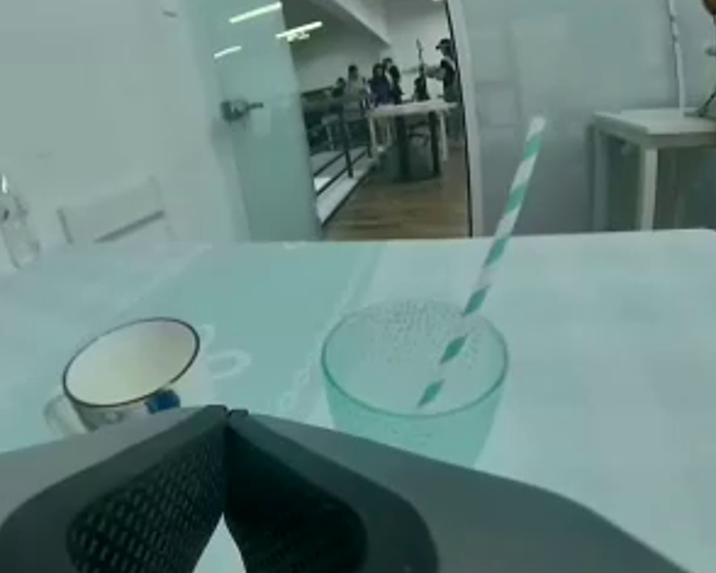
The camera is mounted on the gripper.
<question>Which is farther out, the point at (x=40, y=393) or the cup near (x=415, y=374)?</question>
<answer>The point at (x=40, y=393) is farther.</answer>
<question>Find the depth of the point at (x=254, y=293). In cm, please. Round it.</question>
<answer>Estimated at 41 cm.</answer>
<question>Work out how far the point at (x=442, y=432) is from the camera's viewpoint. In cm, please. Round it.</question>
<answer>It's roughly 13 cm from the lens.</answer>
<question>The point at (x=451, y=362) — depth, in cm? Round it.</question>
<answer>Roughly 17 cm from the viewpoint.</answer>
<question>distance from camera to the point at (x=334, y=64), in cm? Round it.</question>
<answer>That's 339 cm.</answer>
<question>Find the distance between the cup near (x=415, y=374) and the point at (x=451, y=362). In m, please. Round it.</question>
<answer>My estimate is 0.02 m.</answer>
